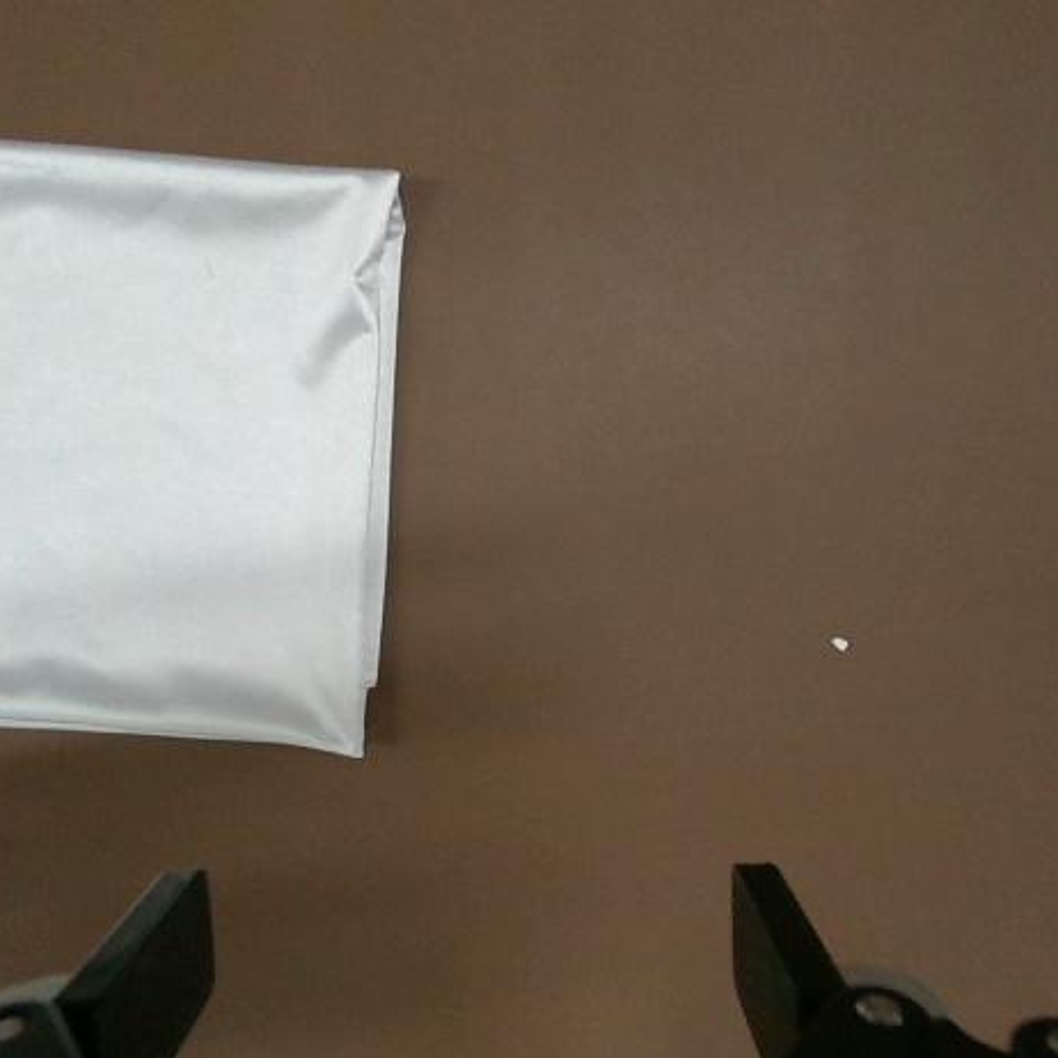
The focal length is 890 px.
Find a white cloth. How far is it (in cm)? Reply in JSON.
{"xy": [97, 376], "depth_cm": 53.1}
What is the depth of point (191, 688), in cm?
55.3
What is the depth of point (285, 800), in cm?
57.3
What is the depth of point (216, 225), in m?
0.519
